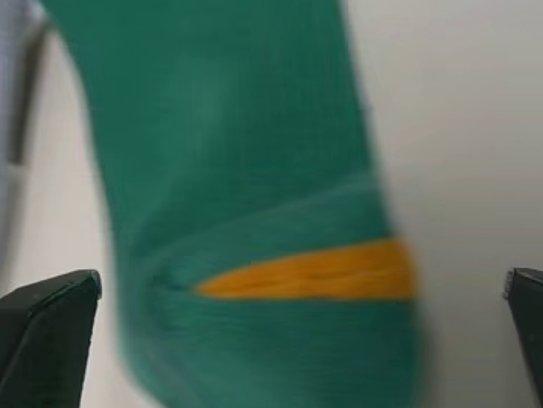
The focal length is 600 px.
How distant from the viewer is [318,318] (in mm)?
98

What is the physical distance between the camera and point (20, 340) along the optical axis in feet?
0.220

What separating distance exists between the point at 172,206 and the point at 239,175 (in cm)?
1.6

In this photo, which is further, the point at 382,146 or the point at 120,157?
the point at 120,157

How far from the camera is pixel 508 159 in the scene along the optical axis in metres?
0.106

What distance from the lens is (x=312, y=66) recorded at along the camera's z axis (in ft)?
0.417

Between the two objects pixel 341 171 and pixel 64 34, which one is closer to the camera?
pixel 341 171

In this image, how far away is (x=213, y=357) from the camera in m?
0.101

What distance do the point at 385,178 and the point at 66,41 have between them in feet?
0.346

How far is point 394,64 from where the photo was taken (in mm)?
123

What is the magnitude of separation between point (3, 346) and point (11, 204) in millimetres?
121

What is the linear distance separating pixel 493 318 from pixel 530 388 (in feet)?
0.039

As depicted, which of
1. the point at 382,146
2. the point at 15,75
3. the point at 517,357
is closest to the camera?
the point at 517,357

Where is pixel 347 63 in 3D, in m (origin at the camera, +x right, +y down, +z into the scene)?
(0.016, -0.029, 0.127)

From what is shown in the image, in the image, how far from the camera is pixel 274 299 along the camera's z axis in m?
0.098

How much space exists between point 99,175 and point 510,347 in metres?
0.106

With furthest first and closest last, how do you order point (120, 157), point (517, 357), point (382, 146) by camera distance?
point (120, 157) → point (382, 146) → point (517, 357)

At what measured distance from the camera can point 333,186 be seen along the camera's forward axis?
114mm

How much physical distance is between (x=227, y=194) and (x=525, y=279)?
0.057m

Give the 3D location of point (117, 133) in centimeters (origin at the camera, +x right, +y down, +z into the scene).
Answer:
(-3.8, -1.8, 15.0)

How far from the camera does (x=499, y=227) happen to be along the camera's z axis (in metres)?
0.103

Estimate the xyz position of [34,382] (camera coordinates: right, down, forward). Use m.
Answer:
(-0.028, 0.021, 0.069)

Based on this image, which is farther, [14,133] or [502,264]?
[14,133]
